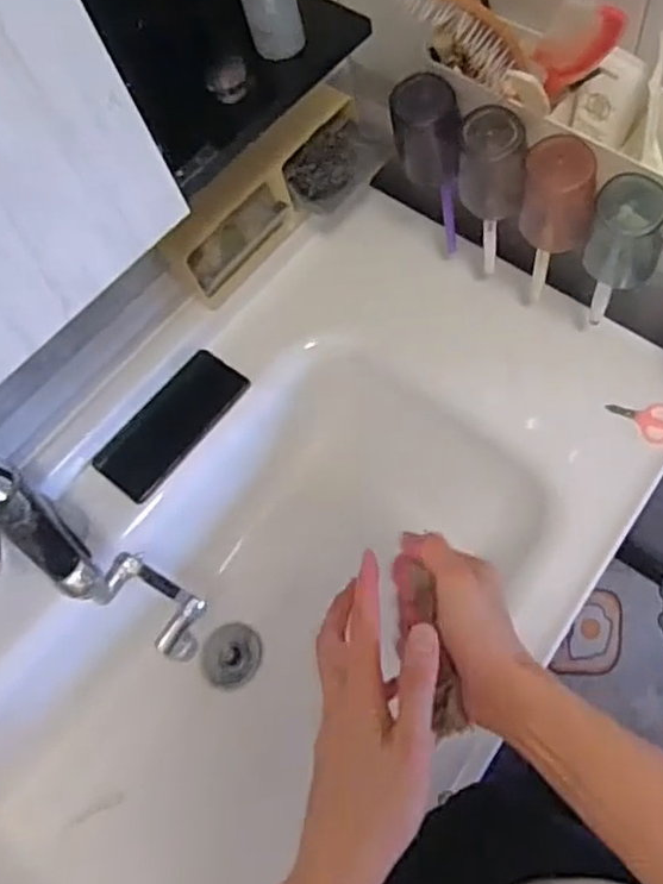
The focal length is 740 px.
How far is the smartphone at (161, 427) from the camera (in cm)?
76.0
